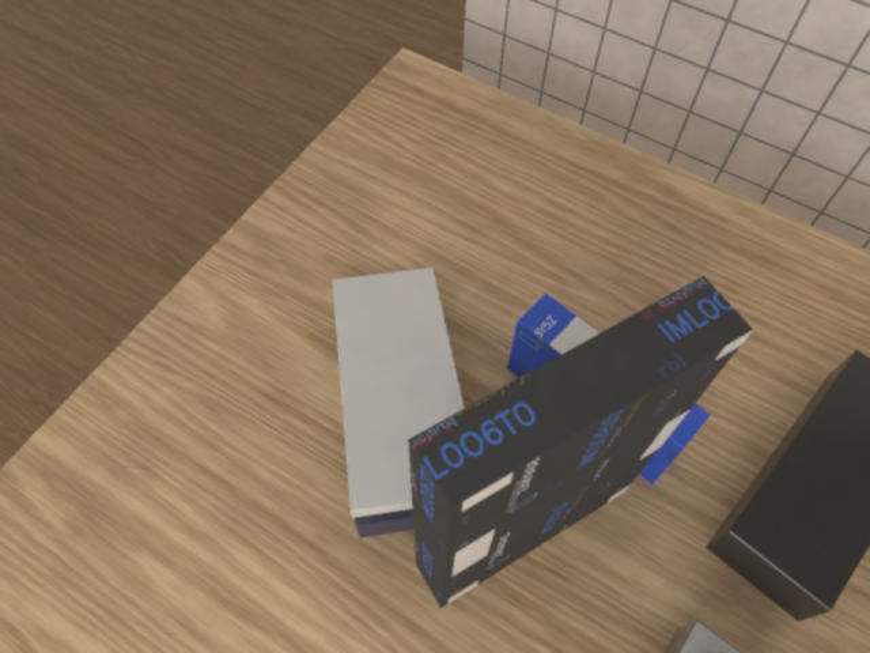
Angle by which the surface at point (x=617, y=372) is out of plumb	90°
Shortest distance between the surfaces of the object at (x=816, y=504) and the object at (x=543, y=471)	2.5 in
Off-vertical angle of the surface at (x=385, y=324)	76°
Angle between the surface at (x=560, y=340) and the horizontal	0°
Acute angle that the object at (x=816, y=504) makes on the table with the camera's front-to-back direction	41°
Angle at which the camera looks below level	60°
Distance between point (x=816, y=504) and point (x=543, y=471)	10.2 in
